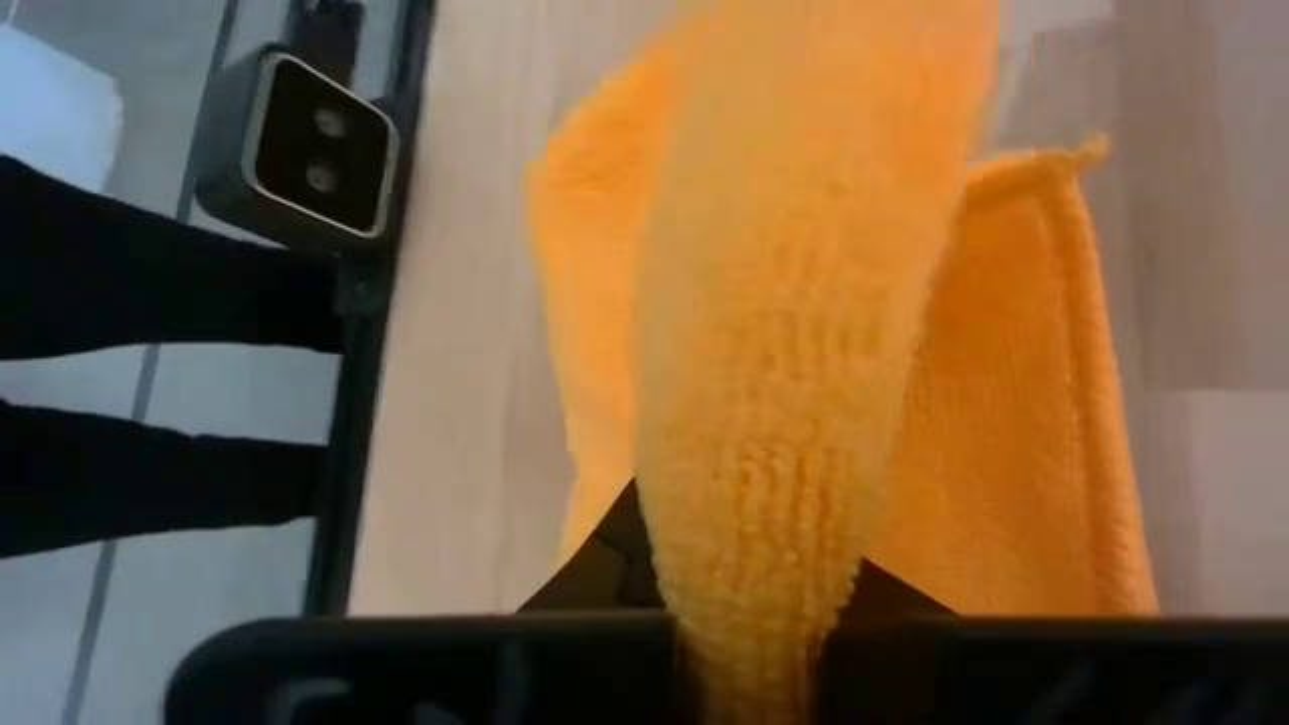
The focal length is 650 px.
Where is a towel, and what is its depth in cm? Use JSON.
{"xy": [830, 331], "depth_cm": 6.6}
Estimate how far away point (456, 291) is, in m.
0.20
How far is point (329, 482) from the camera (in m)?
0.20
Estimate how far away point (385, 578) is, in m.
0.19
